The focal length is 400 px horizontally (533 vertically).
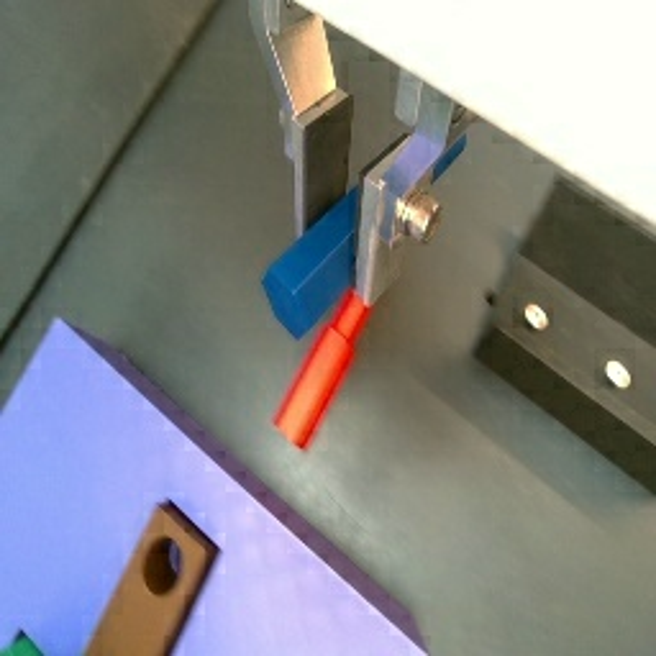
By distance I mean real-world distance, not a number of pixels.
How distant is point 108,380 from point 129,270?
92 millimetres

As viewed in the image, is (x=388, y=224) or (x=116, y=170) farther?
(x=116, y=170)

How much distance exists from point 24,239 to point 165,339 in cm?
11.0

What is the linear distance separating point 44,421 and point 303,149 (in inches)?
7.01

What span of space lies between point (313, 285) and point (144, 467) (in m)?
0.123

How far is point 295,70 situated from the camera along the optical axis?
4.90 inches

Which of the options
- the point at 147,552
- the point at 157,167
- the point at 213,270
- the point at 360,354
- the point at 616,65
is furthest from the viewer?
the point at 157,167

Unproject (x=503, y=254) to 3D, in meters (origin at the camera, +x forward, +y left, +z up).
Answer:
(0.262, -0.120, 0.037)

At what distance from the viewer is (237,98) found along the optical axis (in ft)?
0.998

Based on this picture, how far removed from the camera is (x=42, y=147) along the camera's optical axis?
269mm

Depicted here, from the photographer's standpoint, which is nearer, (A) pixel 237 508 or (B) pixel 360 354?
(A) pixel 237 508

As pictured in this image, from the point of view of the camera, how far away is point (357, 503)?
0.785ft

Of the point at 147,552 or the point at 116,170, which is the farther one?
the point at 116,170

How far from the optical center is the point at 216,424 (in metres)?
0.256

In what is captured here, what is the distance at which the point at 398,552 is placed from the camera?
23.2 cm

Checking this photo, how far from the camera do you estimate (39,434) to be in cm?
20.8

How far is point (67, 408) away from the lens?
0.687 ft

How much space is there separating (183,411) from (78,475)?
64 millimetres

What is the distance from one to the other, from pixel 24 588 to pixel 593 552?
0.299 metres

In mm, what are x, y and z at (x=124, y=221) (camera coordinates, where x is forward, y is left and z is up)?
(291, 143, 60)

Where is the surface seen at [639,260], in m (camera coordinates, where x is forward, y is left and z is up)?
(0.223, -0.179, 0.030)

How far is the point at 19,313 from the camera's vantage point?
28.4 centimetres

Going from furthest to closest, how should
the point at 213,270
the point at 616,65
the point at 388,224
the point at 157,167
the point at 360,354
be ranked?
the point at 157,167 > the point at 213,270 > the point at 360,354 > the point at 388,224 > the point at 616,65
